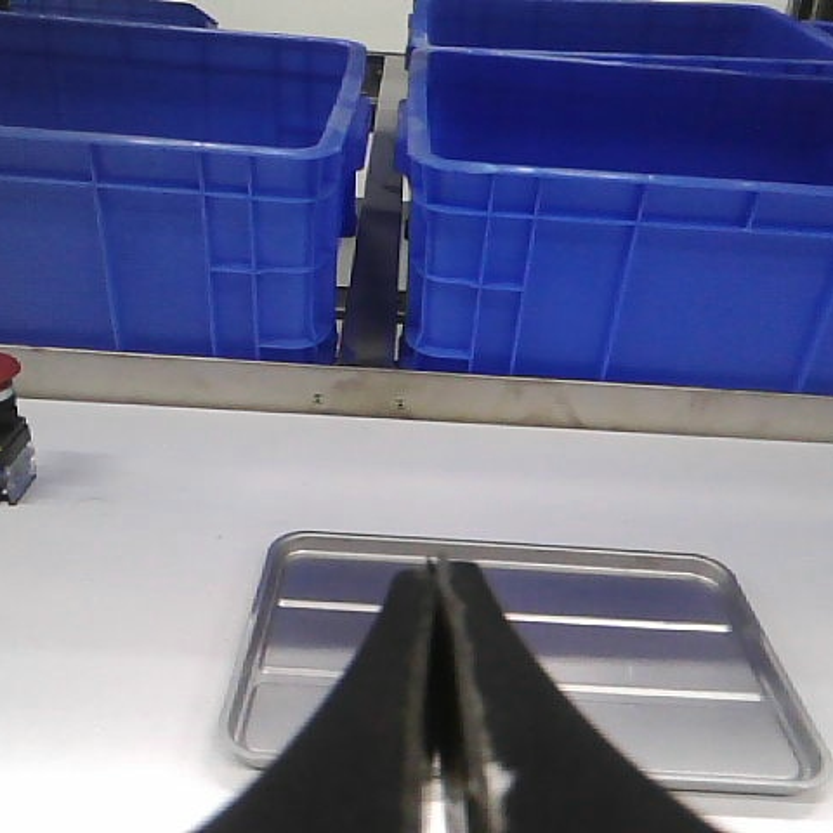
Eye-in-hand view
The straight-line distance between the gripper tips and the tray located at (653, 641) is 0.31 m.
